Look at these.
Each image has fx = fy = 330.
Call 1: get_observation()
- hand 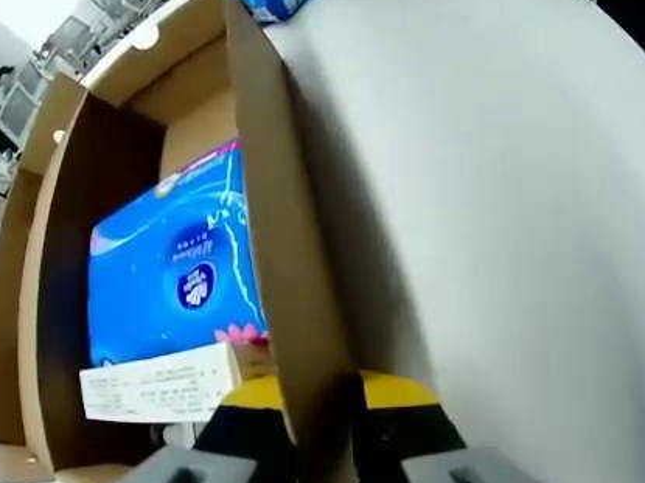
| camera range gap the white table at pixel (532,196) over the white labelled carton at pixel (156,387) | 2.8 cm |
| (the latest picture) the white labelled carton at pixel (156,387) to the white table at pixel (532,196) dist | 19.5 cm |
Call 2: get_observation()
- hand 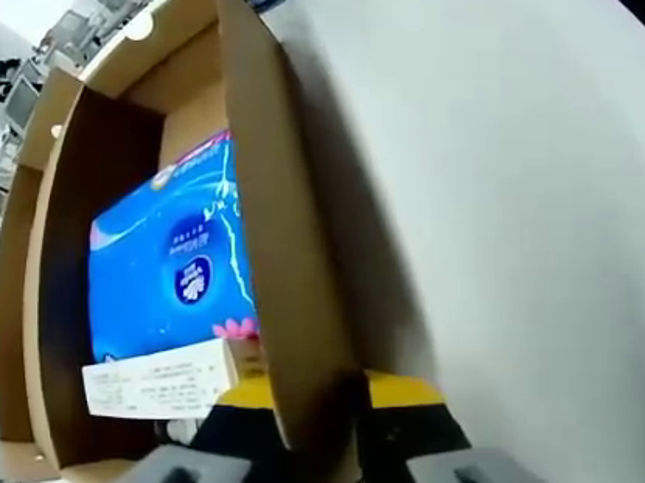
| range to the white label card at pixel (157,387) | 11.3 cm |
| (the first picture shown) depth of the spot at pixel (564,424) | 10.2 cm |
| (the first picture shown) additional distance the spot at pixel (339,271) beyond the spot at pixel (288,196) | 3.4 cm |
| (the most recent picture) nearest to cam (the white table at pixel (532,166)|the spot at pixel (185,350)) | the spot at pixel (185,350) |
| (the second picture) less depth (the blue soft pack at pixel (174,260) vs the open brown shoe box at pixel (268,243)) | the open brown shoe box |
